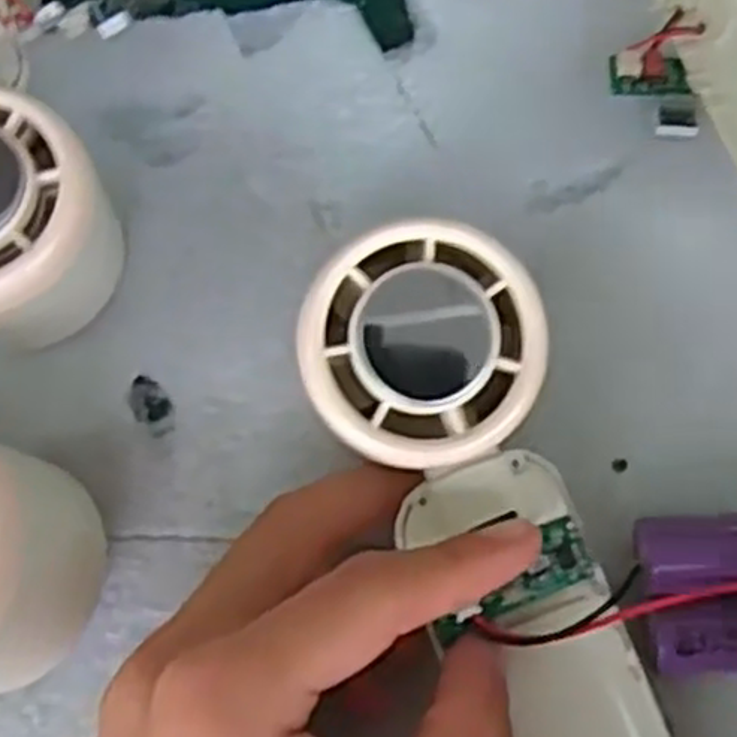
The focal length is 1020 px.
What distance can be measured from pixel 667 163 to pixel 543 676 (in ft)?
0.464

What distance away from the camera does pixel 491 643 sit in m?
0.244

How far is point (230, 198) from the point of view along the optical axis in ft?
0.955

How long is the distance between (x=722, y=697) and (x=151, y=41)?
23.6cm

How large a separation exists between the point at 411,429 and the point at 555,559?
1.97 inches

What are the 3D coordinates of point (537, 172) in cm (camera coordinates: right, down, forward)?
(4.9, -5.7, 29.0)

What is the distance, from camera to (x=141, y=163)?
11.49 inches

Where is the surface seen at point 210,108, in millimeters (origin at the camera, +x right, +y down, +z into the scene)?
(-47, -78, 295)

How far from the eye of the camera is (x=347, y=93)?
29.1cm

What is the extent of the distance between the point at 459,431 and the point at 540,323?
30mm

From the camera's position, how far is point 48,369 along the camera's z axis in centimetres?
27.6

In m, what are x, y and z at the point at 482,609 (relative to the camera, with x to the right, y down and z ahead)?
(0.026, 0.054, 0.246)

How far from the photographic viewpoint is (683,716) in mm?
263

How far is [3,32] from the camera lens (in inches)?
10.59

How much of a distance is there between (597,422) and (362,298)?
0.286 ft

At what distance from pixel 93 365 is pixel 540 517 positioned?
125mm

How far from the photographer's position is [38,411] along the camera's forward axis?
0.892 ft

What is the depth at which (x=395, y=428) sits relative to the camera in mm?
228
